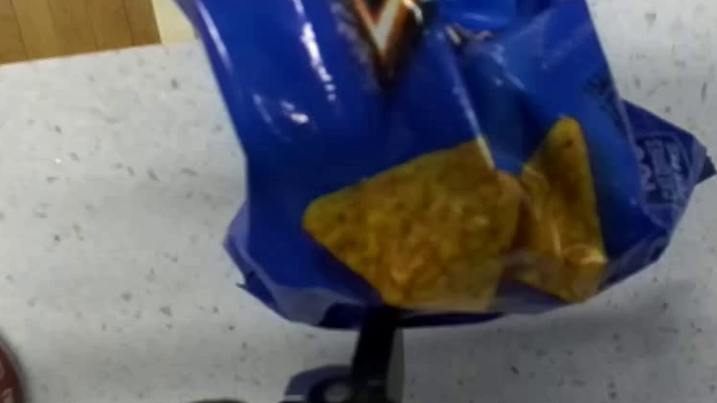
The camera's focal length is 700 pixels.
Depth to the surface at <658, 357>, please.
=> ~18.3 centimetres
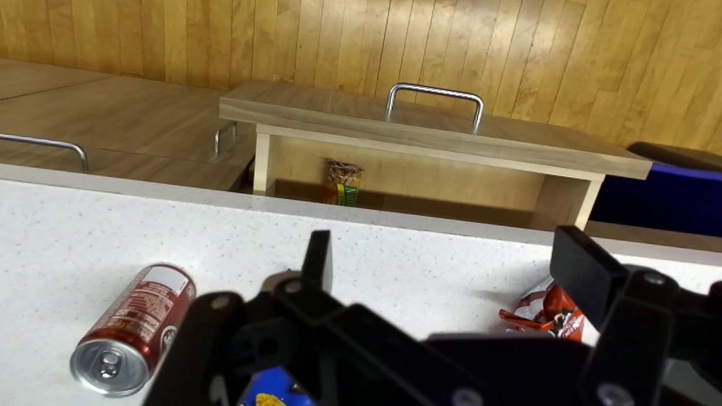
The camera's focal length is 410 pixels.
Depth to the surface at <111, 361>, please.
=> ~29.8 centimetres
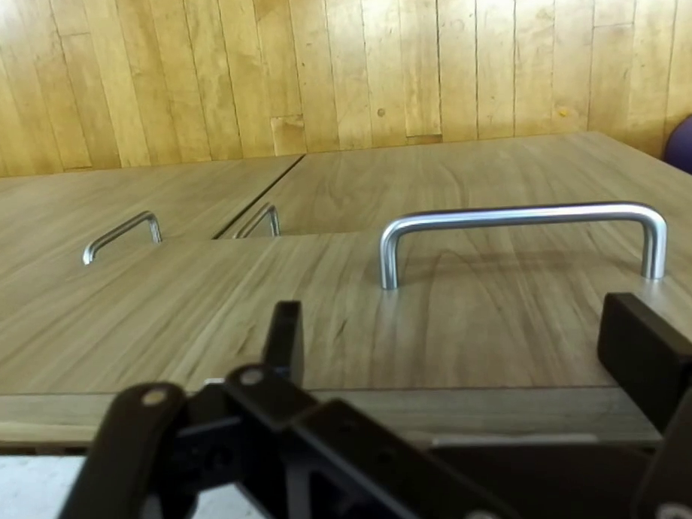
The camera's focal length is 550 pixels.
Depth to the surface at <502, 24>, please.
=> ~89.1 centimetres
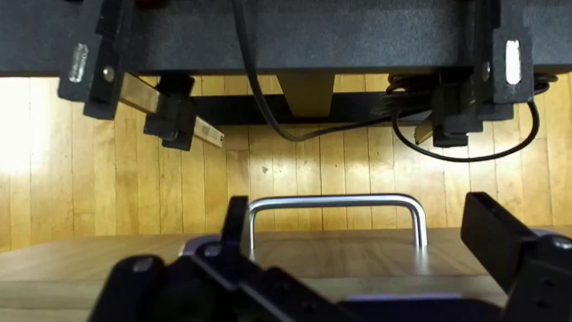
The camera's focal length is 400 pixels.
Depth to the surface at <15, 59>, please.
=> ~23.9 centimetres
